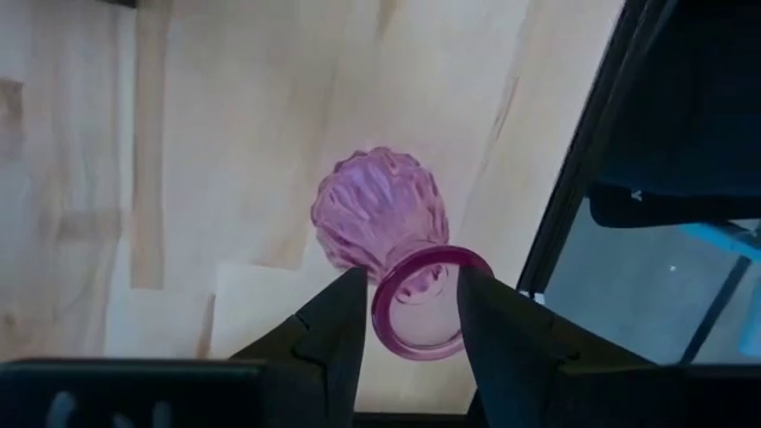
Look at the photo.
gripper-frame up/down to the small pink vase near (383, 220): Up by 0.5 centimeters.
the small pink vase near (383, 220) left or right of hand: Left.
